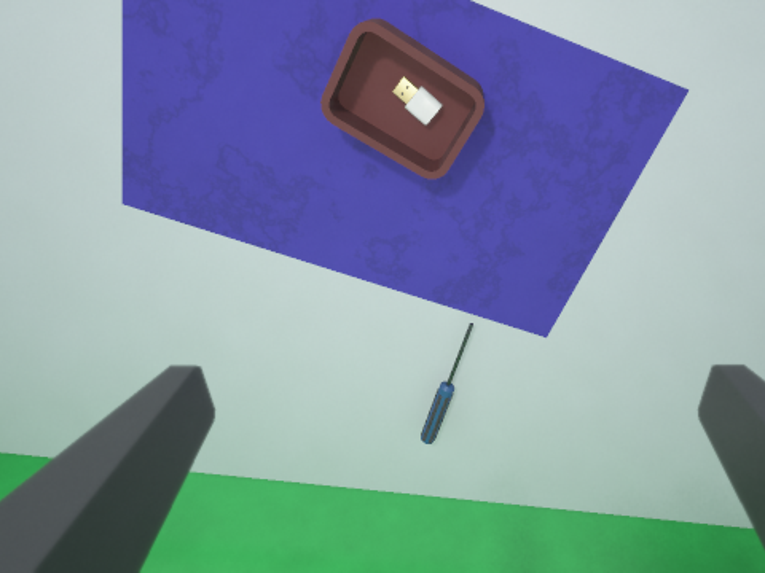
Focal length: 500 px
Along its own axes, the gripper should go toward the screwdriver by 0.010 m to the left and 0.256 m down.
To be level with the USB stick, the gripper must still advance 0.266 m.
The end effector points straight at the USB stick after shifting 0.024 m to the left and 0.005 m up.
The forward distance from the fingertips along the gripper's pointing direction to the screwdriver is 0.267 m.
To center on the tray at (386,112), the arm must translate left.
